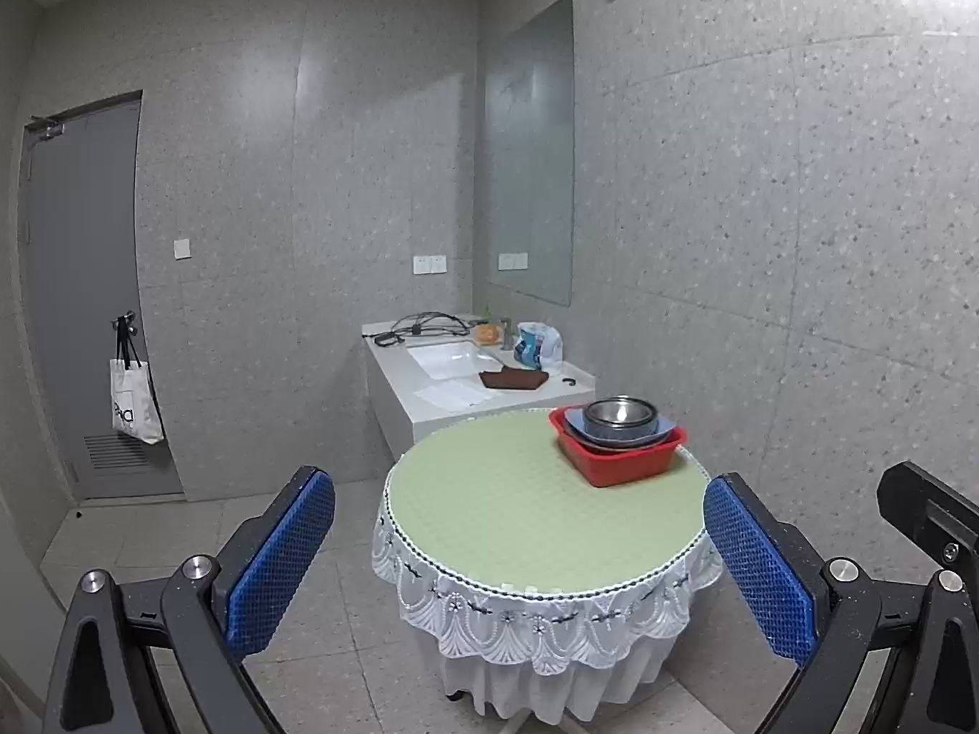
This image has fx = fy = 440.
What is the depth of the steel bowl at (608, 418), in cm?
79.8
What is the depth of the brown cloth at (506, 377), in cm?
150.4
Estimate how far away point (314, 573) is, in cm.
152.0
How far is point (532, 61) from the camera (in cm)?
151.8
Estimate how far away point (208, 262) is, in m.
1.701
